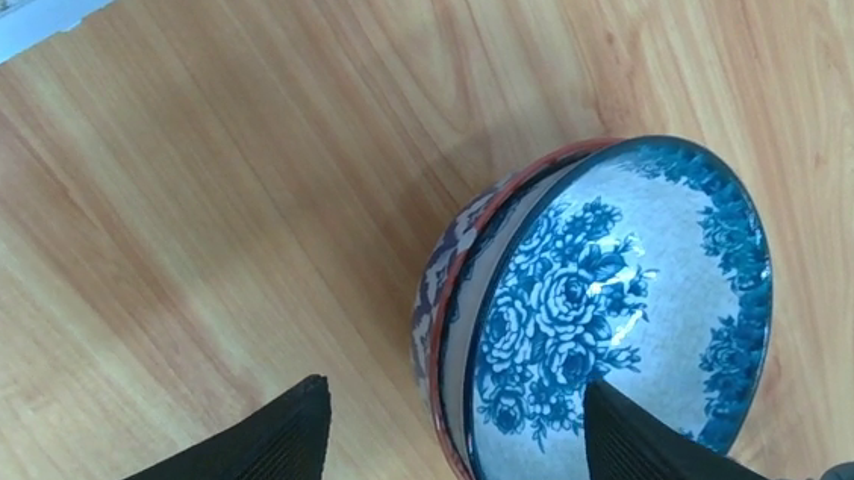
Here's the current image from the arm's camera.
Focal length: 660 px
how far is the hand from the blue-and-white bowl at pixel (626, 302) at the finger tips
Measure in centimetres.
10.0 centimetres

